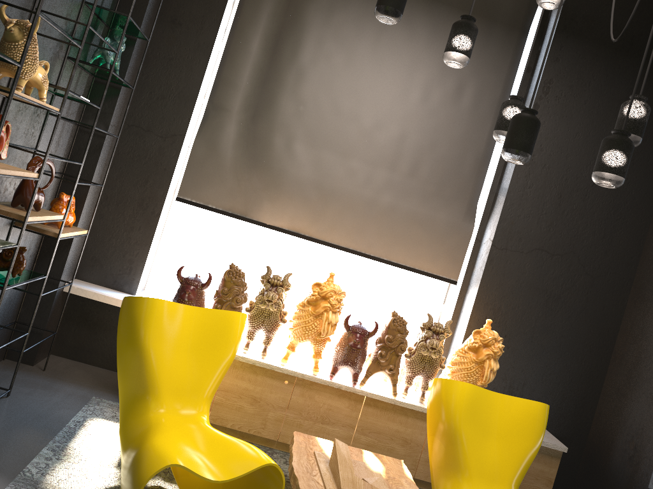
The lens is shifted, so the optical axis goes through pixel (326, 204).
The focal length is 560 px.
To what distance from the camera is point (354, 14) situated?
418 cm

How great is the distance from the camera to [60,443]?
286cm

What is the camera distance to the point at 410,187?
4.22 metres

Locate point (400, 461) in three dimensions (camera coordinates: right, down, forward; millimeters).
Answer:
(415, 1454, 3180)

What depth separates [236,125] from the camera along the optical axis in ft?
13.5

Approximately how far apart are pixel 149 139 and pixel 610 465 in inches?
153

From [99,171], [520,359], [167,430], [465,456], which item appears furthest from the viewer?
[520,359]

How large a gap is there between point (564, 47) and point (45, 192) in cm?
369

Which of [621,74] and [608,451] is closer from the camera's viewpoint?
[608,451]

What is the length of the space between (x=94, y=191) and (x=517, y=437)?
9.95ft

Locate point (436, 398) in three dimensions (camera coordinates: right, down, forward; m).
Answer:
(0.58, 1.03, 2.99)

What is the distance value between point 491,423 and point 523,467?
26 centimetres

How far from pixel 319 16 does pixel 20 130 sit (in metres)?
2.19

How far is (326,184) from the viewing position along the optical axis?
4.16 metres

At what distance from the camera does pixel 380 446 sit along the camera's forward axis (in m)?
3.59

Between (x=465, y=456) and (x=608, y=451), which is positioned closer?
(x=465, y=456)

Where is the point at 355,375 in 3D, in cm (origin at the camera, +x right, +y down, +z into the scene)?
(18, 109, 356)

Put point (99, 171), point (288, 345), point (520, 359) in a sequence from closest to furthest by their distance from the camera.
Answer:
point (288, 345) < point (99, 171) < point (520, 359)

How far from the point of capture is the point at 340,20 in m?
4.17

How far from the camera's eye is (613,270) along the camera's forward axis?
163 inches

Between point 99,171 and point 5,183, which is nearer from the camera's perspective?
point 5,183

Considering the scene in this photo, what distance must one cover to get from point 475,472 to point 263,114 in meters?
2.67

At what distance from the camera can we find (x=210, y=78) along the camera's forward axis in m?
4.37
